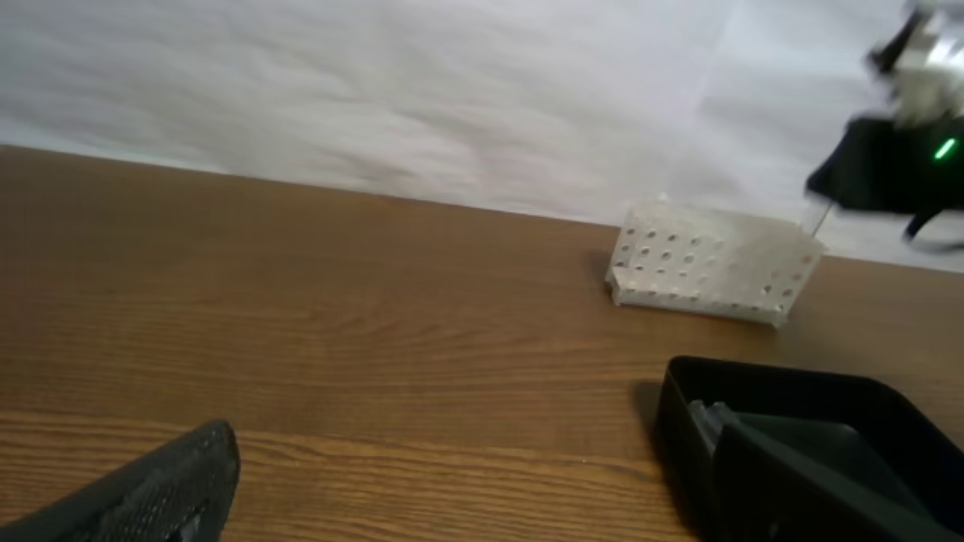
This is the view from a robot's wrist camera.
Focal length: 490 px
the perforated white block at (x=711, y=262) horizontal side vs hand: Right
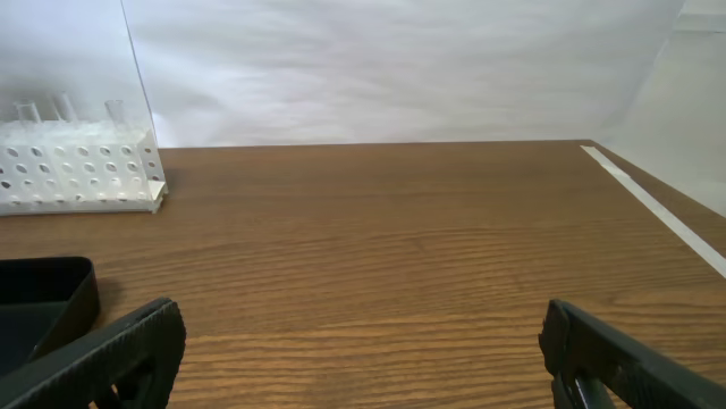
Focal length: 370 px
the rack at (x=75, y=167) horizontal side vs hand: Left
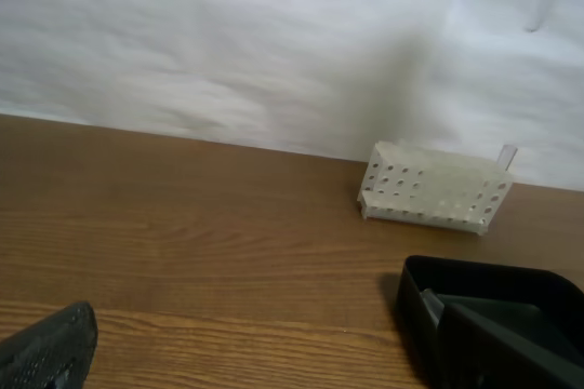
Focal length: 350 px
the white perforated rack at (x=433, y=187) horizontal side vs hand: Right
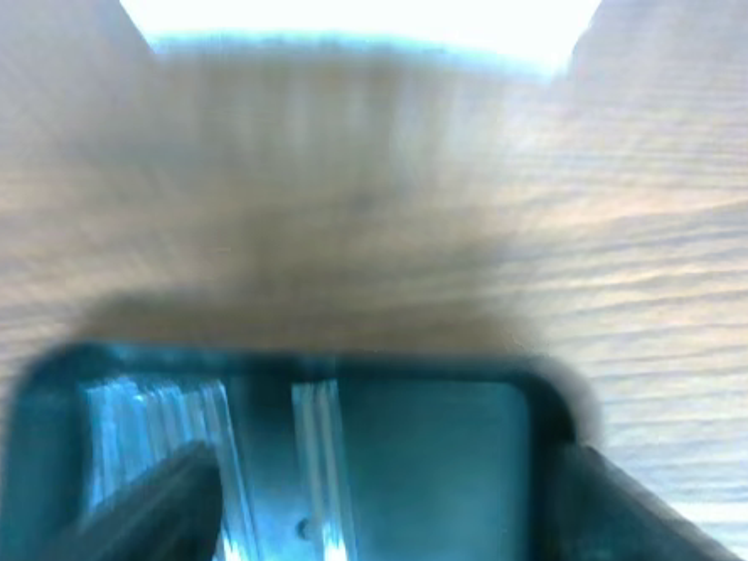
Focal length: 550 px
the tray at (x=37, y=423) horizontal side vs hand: Left
